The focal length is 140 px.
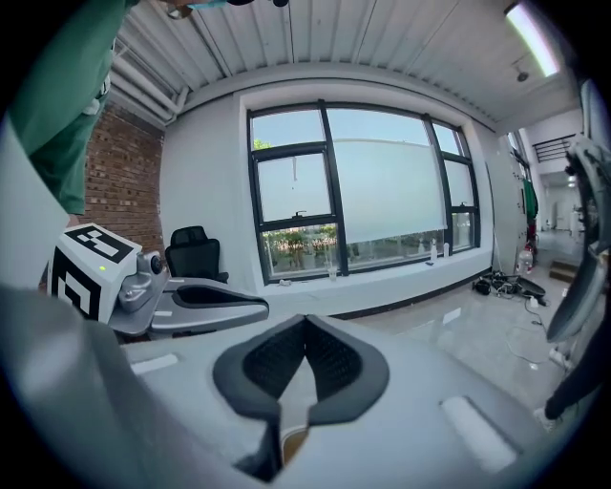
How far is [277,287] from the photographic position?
58.96 inches

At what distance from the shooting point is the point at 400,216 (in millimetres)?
1601

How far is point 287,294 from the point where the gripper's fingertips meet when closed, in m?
1.320

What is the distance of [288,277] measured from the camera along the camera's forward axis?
1631 mm

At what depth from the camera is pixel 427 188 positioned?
154.8 cm

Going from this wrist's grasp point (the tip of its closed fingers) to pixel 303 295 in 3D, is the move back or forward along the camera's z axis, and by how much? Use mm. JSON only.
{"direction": "forward", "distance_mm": 1241}

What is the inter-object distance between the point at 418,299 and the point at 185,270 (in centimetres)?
245.3

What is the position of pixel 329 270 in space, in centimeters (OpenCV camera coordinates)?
(26.3, 27.8, 156.5)

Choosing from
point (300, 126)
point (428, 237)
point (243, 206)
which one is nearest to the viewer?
point (243, 206)

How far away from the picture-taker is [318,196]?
5.109 feet

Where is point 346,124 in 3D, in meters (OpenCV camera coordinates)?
(0.507, -1.533, 1.472)

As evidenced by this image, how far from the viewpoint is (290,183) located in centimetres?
153.8

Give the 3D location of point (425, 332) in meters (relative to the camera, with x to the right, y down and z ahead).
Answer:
(1.040, 0.761, 0.925)

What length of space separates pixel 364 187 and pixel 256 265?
150.2cm

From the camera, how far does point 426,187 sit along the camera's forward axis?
1.547 meters

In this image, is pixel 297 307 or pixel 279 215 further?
pixel 279 215

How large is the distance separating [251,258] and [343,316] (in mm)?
1099

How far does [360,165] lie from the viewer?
60.20 inches

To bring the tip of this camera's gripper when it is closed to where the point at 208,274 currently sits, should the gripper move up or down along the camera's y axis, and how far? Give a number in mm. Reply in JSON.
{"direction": "down", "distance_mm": 210}

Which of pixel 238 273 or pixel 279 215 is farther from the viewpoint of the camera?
pixel 279 215

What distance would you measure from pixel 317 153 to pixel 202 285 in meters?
1.755

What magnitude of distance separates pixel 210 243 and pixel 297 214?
36.89 inches

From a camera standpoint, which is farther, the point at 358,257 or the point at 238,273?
the point at 358,257

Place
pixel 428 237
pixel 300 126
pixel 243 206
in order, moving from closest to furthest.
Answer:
pixel 243 206, pixel 300 126, pixel 428 237

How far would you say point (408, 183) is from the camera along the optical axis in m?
1.548

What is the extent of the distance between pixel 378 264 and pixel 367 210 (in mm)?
662

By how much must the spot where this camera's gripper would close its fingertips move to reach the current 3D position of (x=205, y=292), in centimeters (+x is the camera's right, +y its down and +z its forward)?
(-10.4, -0.1, 3.0)
